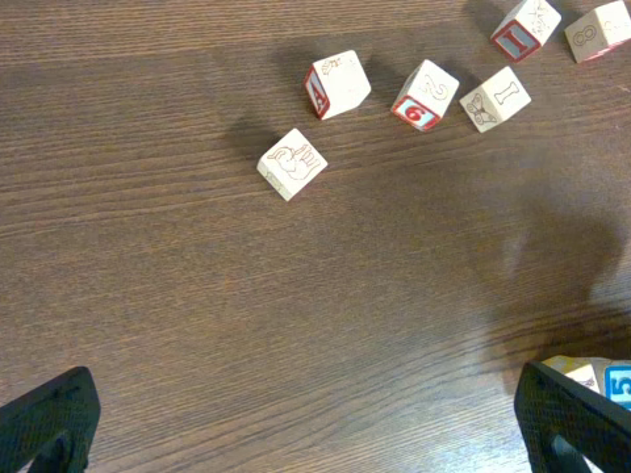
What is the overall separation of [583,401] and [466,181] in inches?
10.50

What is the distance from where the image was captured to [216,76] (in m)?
0.289

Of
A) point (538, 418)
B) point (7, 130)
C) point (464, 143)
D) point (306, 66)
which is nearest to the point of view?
point (538, 418)

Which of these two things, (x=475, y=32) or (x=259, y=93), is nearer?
(x=259, y=93)

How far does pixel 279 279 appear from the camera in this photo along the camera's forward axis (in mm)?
286

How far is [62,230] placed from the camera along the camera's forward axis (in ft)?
0.850

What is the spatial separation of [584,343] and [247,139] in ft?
0.986

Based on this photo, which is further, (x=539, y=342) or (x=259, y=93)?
(x=539, y=342)

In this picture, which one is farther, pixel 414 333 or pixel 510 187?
pixel 510 187

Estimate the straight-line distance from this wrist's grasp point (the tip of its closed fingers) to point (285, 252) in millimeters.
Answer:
195

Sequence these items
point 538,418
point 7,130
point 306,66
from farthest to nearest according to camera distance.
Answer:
point 306,66 > point 7,130 > point 538,418

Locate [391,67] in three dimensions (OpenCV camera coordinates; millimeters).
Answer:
(57, -127, 320)

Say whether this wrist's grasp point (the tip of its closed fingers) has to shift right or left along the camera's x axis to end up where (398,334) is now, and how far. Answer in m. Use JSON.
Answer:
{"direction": "right", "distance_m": 0.061}

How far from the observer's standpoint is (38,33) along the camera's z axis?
0.875 feet

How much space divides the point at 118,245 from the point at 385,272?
0.584 feet

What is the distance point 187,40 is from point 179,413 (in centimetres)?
24.5

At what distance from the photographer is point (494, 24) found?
34.4 cm

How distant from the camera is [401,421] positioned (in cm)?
29.5

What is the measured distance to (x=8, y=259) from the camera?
9.88 inches

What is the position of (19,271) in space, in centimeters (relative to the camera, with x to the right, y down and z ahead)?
(-17.8, 2.1, 25.2)

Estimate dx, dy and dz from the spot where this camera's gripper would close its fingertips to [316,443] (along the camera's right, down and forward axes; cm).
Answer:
(0.2, 10.3, 18.5)

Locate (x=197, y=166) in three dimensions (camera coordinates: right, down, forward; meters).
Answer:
(-0.078, -0.046, 0.281)

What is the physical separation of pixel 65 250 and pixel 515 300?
31.5 centimetres

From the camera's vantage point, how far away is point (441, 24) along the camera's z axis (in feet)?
1.093

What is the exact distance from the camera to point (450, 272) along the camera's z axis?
0.314 meters

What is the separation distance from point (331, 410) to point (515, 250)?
18.3 cm

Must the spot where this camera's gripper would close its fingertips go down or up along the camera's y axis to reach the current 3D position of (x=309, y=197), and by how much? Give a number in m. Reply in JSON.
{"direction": "up", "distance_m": 0.061}
